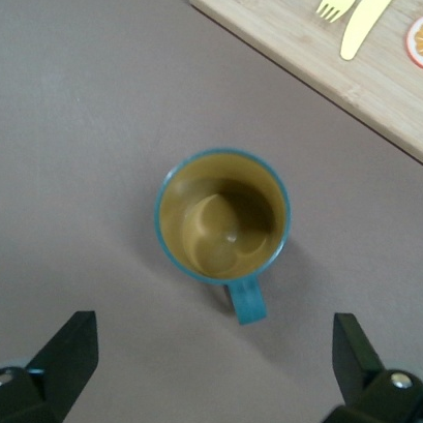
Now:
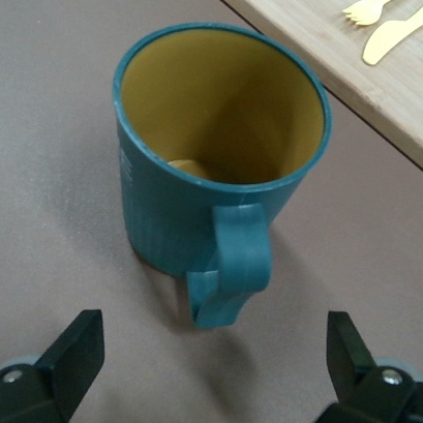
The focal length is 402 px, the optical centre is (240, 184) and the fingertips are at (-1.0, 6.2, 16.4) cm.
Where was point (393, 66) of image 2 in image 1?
[370, 53]
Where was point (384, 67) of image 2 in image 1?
[361, 57]
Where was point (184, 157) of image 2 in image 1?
[210, 195]
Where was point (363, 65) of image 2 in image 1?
[342, 62]
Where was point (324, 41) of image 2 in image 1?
[304, 46]
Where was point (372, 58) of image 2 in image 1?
[349, 53]
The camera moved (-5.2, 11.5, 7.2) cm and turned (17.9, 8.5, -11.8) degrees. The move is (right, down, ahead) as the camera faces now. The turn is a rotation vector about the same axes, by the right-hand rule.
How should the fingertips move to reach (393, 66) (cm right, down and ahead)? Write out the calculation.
Match in image 1: (370, 53)
Lens distortion: small
Corrected for the turn = (370, 53) rotated by (-17.9, -8.5, 11.8) degrees = (312, 205)
Disparity in y = 205 - 66 = 139 px
Pixels from centre = 205 - 184 = 21 px
Depth = (focal length × move down - pixels from centre × move ahead) / disparity = (402 × 11.5 - 21 × 7.2) / 139 = (4623 - 151.2) / 139 = 4471.8 / 139 = 32.2 cm
Right of the camera ≈ 12.4 cm
Down from the camera ≈ -9.5 cm
Offset = (right, down, depth) - fingertips = (12.4, -9.5, 32.2) - (-1.0, 6.2, 16.4) = (13.4, -15.7, 15.8) cm
If I closed now, would that point be between the fingertips? no
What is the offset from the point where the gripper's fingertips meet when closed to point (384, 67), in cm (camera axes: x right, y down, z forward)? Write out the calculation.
Match in image 1: (361, 57)
Lens distortion: small
Corrected for the turn = (361, 57) rotated by (-17.9, -8.5, 11.8) degrees = (304, 207)
Disparity in y = 207 - 67 = 140 px
Pixels from centre = 207 - 184 = 23 px
Depth = (focal length × move down - pixels from centre × move ahead) / disparity = (402 × 11.5 - 23 × 7.2) / 140 = (4623 - 165.6) / 140 = 4457.4 / 140 = 31.8 cm
Right of the camera = (x - centre x) × depth / focal length = (384 - 240) × 31.8 / 402 = 11.4 cm
Down from the camera = (y - centre y) × depth / focal length = (67 - 184) × 31.8 / 402 = -9.3 cm
Offset = (right, down, depth) - fingertips = (11.4, -9.3, 31.8) - (-1.0, 6.2, 16.4) = (12.4, -15.5, 15.4) cm
If I closed now, would that point be between the fingertips? no
